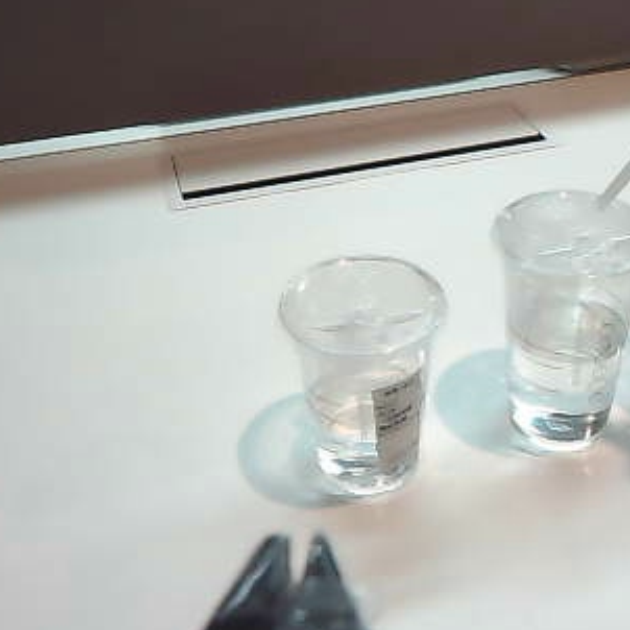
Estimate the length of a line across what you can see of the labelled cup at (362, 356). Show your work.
Physical size: about 14.3 cm
Edges: (362, 257), (362, 493)
Size in pixels = 493 - 257 = 236 px
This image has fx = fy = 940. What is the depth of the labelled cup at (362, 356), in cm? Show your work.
Depth = focal length * physical size / size in pixels = 940 * 14.3 / 236 = 57.0 cm
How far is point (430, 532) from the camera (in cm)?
55.1
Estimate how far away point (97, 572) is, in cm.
53.2
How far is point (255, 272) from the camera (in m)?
0.784
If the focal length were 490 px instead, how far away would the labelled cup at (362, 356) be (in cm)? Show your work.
Depth = focal length * physical size / size in pixels = 490 * 14.3 / 236 = 29.7 cm
